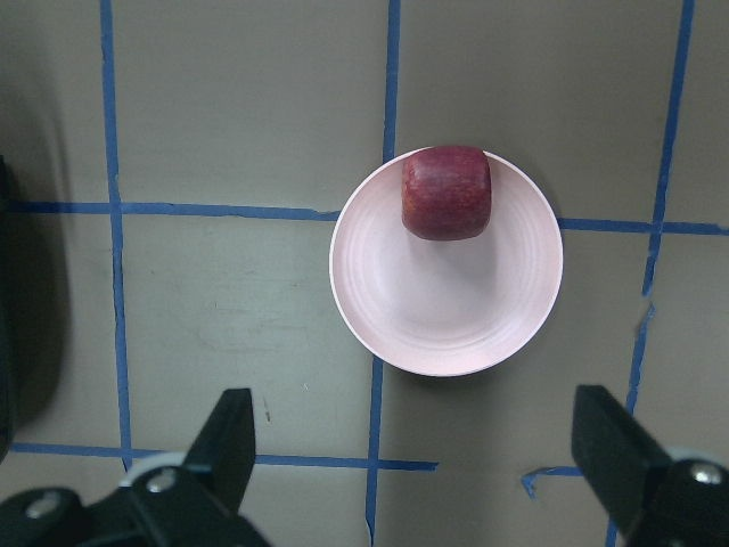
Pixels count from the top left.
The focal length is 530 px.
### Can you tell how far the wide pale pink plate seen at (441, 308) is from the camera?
476 millimetres

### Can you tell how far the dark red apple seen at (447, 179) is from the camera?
383 millimetres

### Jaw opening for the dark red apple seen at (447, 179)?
65 millimetres

